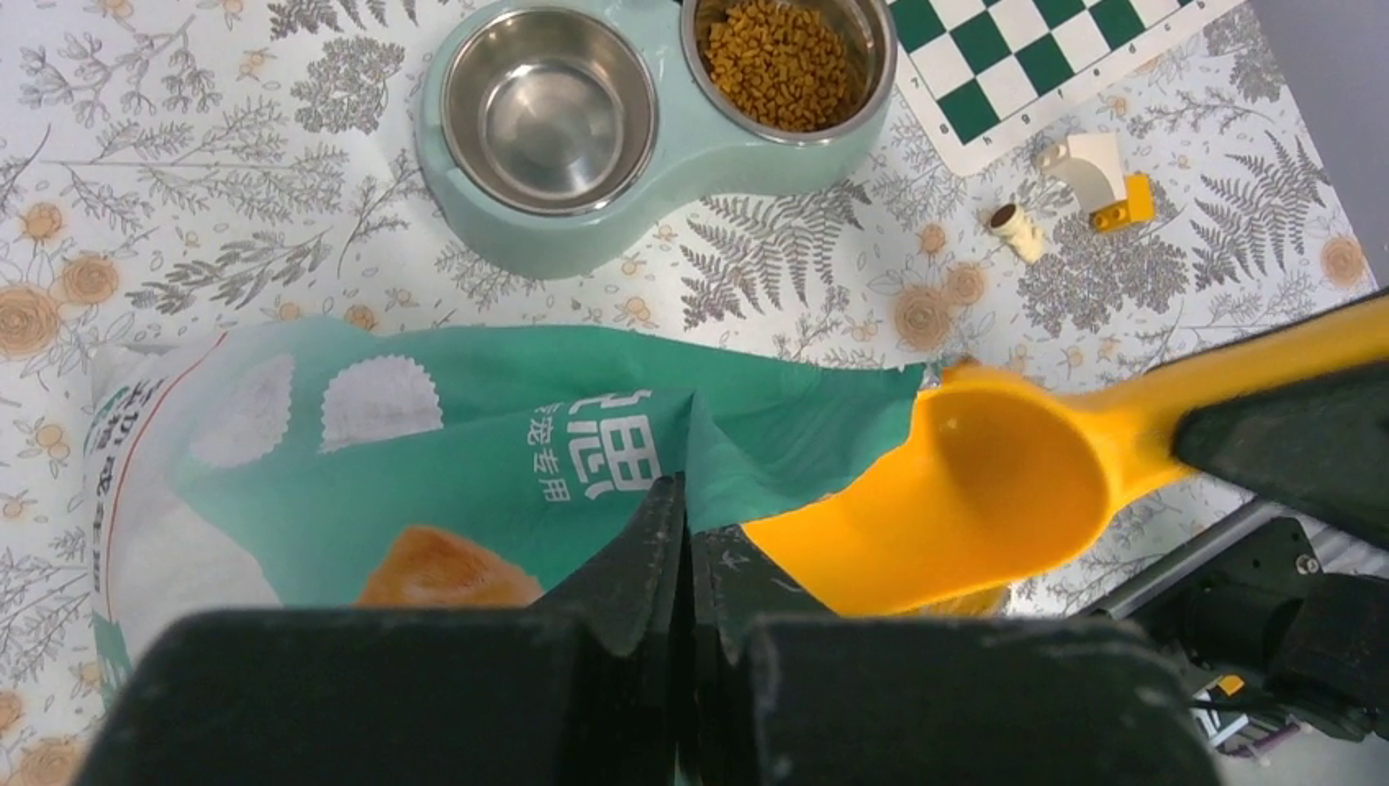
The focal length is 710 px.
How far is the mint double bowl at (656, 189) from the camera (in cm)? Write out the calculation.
Actual size ≈ 27.4 cm
Edge pixels: (416, 139), (877, 139)
Size in the image = 877 − 416 = 461 px
Distance = focal length × actual size / size in the image = 710 × 27.4 / 461 = 42.2 cm
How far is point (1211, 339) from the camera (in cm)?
52.5
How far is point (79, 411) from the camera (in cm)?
38.6
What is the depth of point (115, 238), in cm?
39.4
